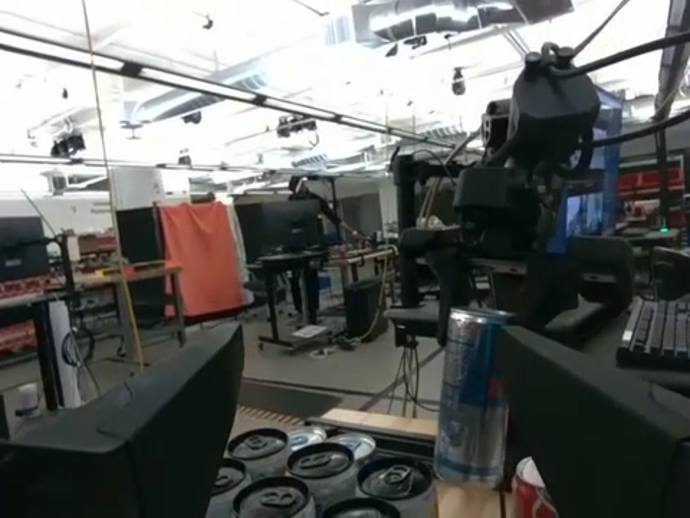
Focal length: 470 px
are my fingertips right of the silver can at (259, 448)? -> yes
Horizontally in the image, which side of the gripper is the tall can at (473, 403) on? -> right
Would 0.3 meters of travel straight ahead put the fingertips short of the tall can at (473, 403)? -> no
